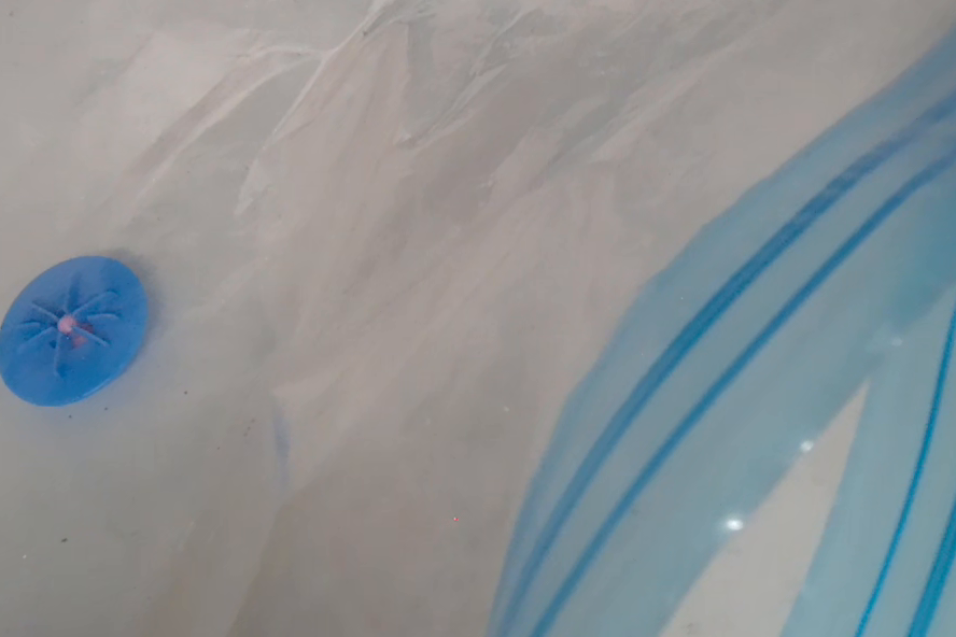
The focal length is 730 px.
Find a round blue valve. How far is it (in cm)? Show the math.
Position in the image: (75, 321)
Opposite edges: (2, 376), (141, 284)
Apparent span = √((141 - 2)² + (376 - 284)²) = 167 px
True span ≈ 5.6 cm
Depth = focal length · true span / apparent span = 730 · 5.6 / 167 = 24.5 cm
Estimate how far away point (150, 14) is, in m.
0.321
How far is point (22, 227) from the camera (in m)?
0.283
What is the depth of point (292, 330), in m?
0.250
